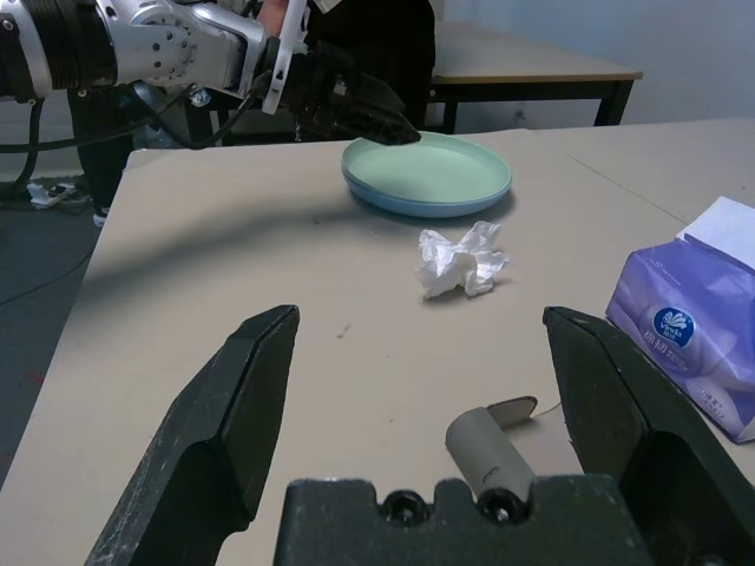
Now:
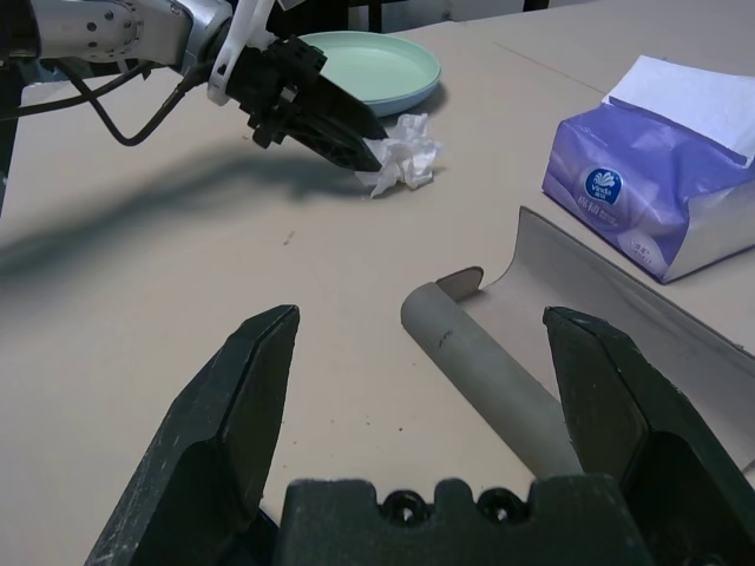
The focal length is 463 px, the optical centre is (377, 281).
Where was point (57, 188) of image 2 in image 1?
[137, 248]
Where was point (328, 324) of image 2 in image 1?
[369, 432]
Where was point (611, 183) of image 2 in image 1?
[683, 325]
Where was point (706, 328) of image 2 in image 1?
out of view
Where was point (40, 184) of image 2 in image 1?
[124, 242]
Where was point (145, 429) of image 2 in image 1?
hidden
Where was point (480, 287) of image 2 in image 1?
[531, 415]
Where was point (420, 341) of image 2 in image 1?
[462, 468]
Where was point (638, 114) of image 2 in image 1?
[716, 256]
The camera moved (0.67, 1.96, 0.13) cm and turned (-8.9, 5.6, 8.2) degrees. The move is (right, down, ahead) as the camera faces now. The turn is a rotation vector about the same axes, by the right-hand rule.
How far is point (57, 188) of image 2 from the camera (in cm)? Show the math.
Match in image 1: (137, 248)
Lens distortion: too large to triangulate
Depth ~ 34.9 cm
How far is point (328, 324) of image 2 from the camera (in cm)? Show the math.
Match in image 1: (369, 432)
Lens distortion: small
With the camera's turn undone = (369, 432) rotated by (8.9, -5.6, -8.2) degrees = (341, 359)
Shift in y = 359 - 324 = 35 px
Pixels from centre = 359 - 281 = 78 px
Depth = (focal length * move down - pixels from centre * move ahead) / shift = (463 * 1.96 - 78 * 0.13) / 35 = (907.48 - 10.14) / 35 = 897.34 / 35 = 25.6 cm
